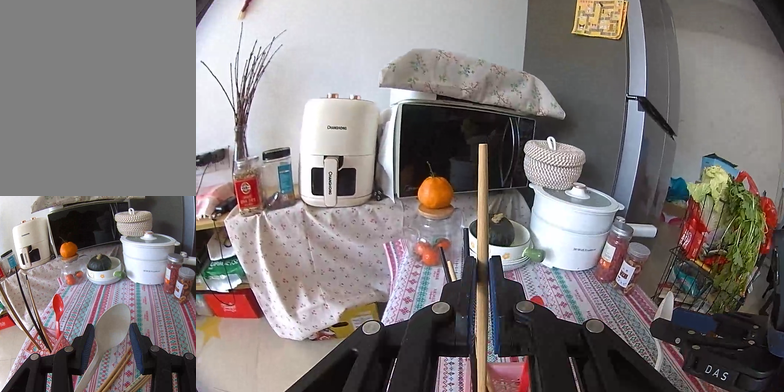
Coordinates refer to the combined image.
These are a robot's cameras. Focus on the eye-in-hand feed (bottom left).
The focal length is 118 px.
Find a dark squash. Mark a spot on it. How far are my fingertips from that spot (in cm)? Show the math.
Where the fingertips would meet: at (113, 327), depth: about 12.9 cm
Dark squash: at (102, 267), depth: about 47.4 cm
Ahead = object depth - fingertip depth = 47.4 - 12.9 = 34.5 cm
Right of the fingertips: about -4.1 cm
Down from the fingertips: about -14.9 cm
Total distance = sqrt(ahead^2 + right^2 + down^2) = sqrt(34.5^2 + (-4.1)^2 + (-14.9)^2) = 37.8 cm
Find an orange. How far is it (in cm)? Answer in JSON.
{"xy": [69, 250], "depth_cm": 46.6}
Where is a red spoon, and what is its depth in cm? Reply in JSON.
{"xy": [57, 305], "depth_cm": 21.3}
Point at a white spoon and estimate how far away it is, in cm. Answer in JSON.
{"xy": [113, 326], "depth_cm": 14.4}
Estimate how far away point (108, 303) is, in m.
0.42
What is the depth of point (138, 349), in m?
0.08
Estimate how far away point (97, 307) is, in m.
0.41
